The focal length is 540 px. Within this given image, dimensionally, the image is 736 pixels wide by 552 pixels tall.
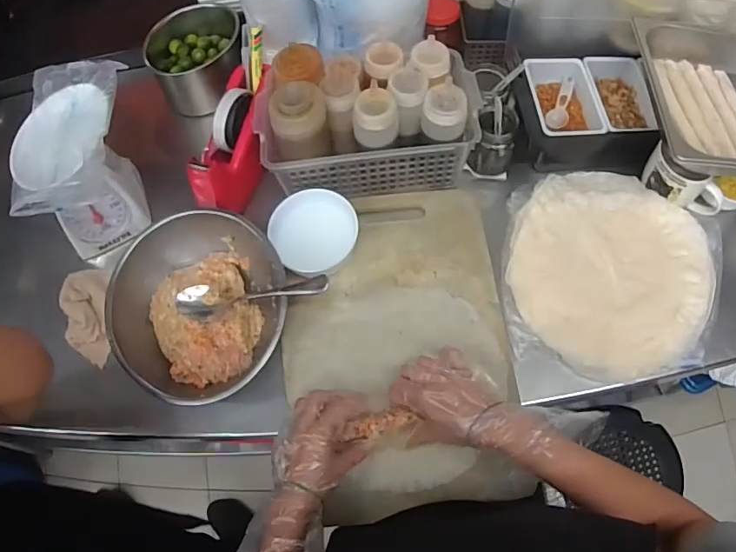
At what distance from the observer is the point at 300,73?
0.59 m

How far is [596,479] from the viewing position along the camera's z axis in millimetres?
408

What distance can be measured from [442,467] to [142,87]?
0.68m

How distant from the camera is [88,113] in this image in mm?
583

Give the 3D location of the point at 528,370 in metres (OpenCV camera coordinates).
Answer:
(0.180, 0.111, 0.589)

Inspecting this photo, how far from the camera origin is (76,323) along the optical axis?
0.63 m

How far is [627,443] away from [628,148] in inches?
23.54

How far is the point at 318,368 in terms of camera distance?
616 millimetres

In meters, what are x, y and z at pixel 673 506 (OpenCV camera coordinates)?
(0.244, 0.207, 0.372)

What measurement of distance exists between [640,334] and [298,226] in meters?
0.42

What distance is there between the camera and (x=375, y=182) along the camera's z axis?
0.66 meters

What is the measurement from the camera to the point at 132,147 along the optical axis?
74.2cm

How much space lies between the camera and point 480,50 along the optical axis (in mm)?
699

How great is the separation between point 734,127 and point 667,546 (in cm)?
55.1

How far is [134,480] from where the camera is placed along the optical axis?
4.696 feet

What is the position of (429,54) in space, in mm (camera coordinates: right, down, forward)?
(66, -263, 599)

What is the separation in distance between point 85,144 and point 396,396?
449 mm

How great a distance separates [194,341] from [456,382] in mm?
299
